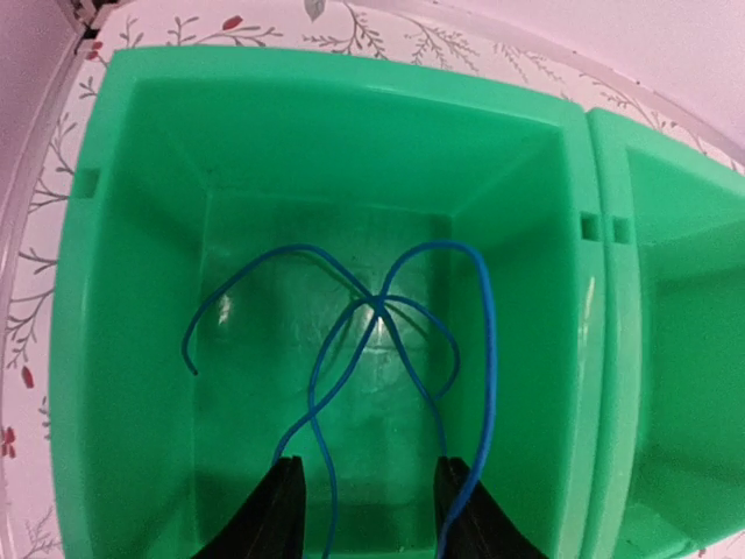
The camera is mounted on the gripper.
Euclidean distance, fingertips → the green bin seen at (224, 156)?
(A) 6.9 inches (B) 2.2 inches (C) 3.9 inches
C
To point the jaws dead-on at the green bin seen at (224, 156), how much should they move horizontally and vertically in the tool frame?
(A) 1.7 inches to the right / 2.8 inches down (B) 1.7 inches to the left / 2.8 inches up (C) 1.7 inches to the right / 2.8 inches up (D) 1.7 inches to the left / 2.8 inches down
B
